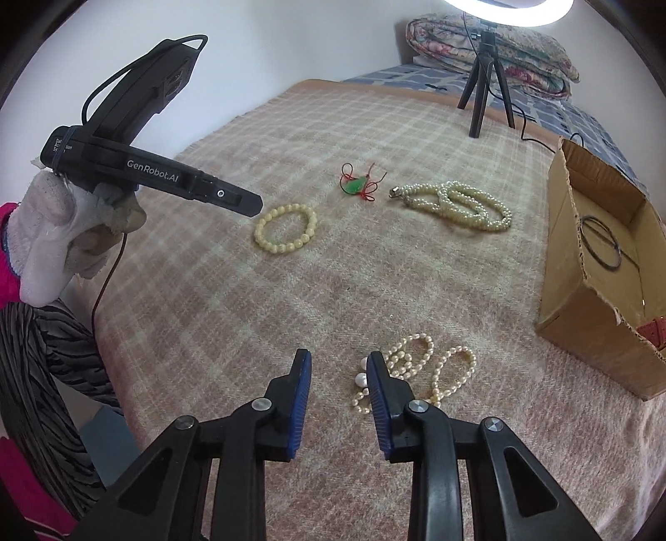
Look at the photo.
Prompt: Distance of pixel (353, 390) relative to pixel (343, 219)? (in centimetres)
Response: 14.4 cm

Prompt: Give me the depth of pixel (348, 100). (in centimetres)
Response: 41.7 cm

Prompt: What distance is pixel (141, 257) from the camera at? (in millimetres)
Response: 254 mm

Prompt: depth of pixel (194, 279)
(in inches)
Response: 8.4 in

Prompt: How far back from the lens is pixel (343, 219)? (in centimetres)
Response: 22.1 cm

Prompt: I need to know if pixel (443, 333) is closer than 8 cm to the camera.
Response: no

